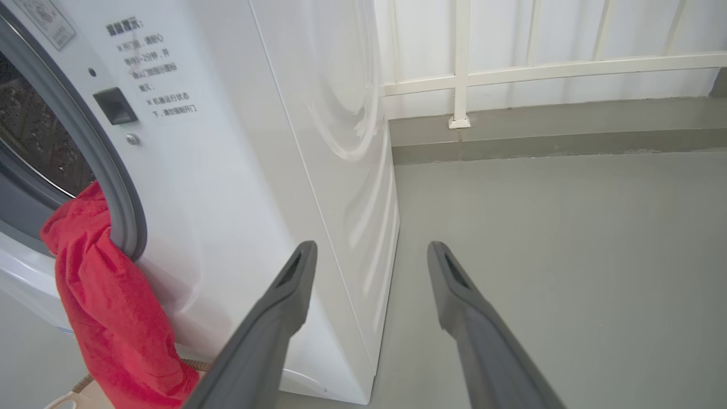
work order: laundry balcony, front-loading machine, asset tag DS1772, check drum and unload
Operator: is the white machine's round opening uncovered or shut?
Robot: uncovered, it's open
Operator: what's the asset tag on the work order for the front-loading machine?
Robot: DS1772
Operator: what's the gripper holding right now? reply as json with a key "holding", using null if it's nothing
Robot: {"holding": null}
Operator: What distance is there between the low grey ledge at 567,121 and the spot at 297,115? In millimetres, please.
Robot: approximately 1108 mm
Operator: please estimate depth for the low grey ledge at 567,121
In millimetres, please.
Robot: approximately 960 mm
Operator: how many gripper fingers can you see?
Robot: there are two gripper fingers.
